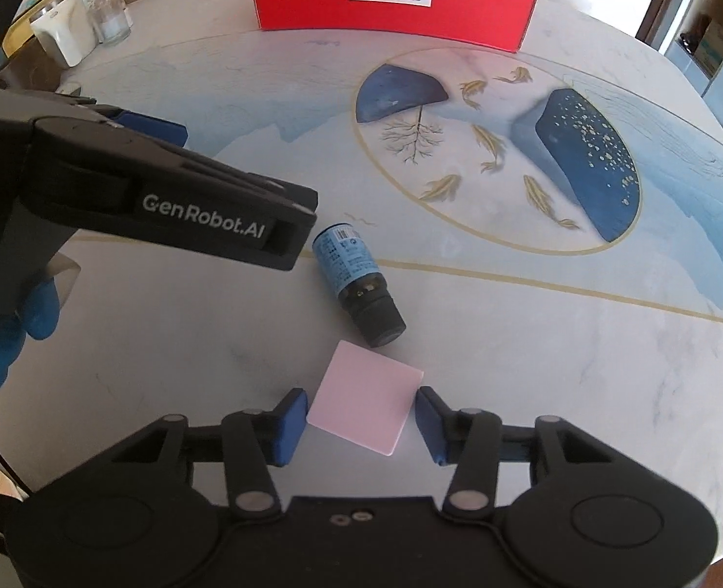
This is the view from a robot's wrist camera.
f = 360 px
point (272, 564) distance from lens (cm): 4
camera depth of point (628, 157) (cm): 23
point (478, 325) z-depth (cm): 18
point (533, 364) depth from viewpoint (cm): 17
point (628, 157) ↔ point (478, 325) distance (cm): 21
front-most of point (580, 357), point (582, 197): point (580, 357)
